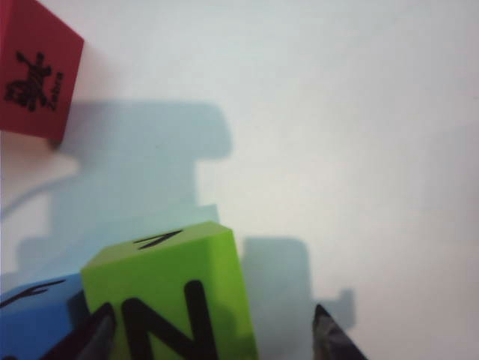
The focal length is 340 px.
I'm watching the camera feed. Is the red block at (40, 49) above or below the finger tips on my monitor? Above.
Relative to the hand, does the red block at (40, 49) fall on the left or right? Left.
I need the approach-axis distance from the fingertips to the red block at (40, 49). 7.6 centimeters.
